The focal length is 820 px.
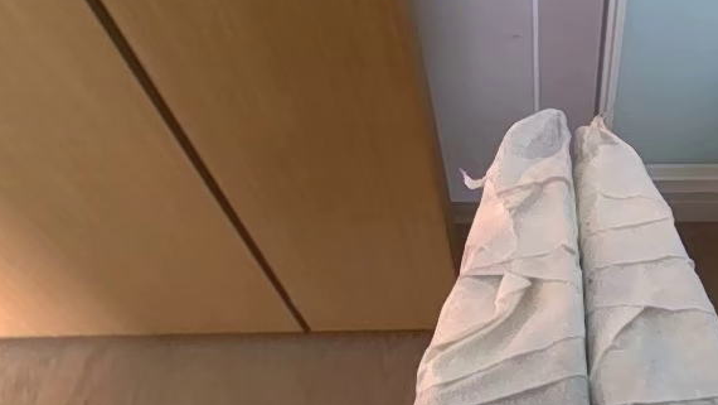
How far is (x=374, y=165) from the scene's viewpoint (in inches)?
22.07

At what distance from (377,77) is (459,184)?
1.101ft

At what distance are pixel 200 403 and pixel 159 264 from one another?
21.0 centimetres

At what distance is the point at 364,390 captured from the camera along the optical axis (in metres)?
0.831

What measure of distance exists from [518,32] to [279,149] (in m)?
0.201

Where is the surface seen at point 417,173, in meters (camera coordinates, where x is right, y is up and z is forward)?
(0.042, 0.020, 0.568)

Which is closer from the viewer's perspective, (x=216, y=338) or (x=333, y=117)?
(x=333, y=117)

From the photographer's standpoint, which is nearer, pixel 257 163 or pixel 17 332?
pixel 257 163

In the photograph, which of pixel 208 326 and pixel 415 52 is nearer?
pixel 415 52

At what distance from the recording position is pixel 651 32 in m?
0.635

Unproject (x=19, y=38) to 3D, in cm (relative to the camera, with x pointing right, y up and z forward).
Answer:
(-17.9, 8.8, 46.8)

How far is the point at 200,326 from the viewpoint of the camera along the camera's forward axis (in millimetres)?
826

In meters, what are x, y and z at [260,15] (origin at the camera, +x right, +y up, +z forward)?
(-0.050, 0.098, 0.439)

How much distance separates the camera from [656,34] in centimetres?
63.7

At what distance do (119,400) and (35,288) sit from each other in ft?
0.564

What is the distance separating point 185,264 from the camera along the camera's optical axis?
70.8 centimetres

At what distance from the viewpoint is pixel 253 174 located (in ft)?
1.897

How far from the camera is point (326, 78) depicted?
0.480 metres

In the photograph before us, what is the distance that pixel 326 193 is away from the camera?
598 millimetres

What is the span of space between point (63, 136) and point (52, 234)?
0.486ft

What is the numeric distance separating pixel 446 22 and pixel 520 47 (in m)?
0.065
